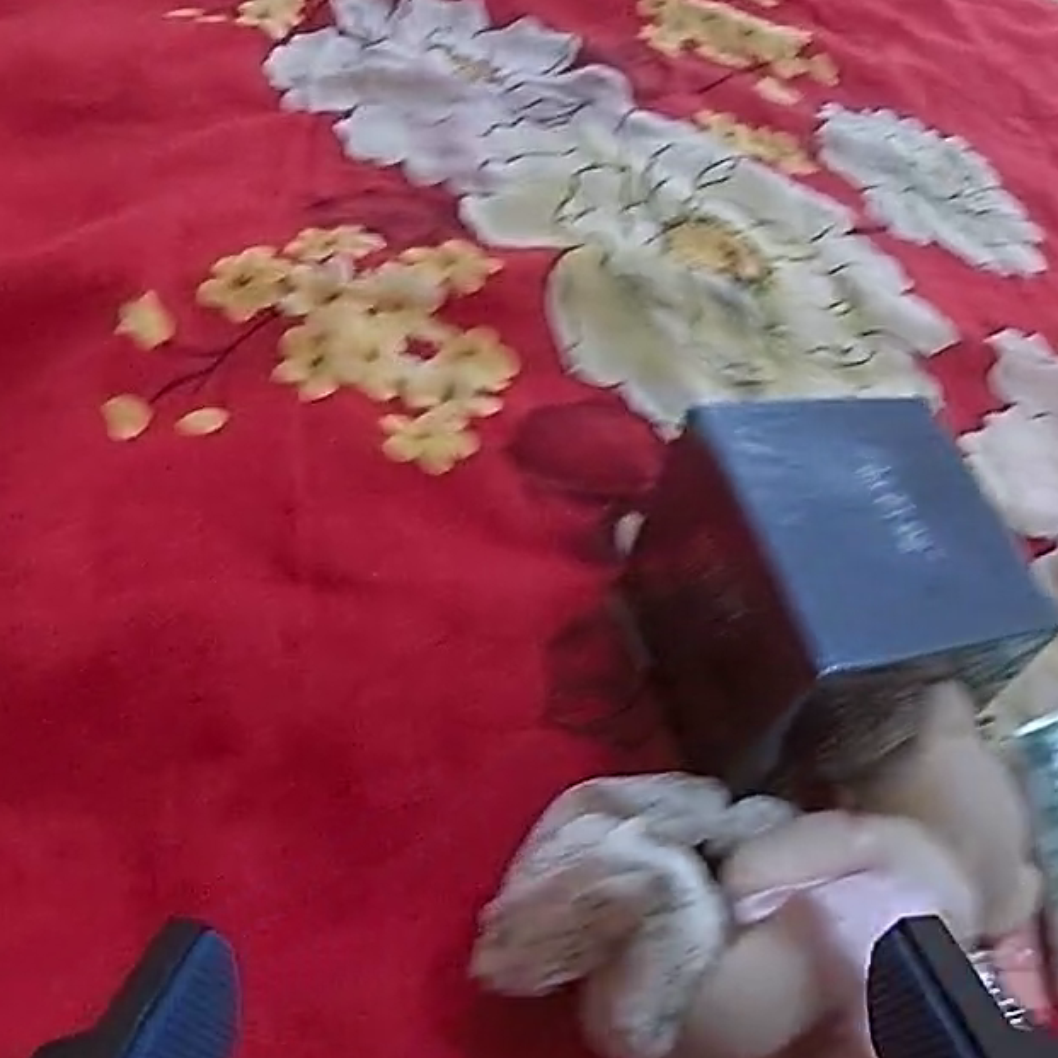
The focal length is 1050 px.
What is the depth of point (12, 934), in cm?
19.5
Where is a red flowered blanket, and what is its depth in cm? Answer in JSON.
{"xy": [96, 660], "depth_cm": 22.4}
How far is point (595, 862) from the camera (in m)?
0.18
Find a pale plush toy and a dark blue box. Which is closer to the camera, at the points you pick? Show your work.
Pale plush toy: at (709, 932), depth ≈ 17.9 cm
Dark blue box: at (845, 557), depth ≈ 22.2 cm
Depths: 17.9 < 22.2
Closer to the camera: pale plush toy
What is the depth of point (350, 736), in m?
0.23
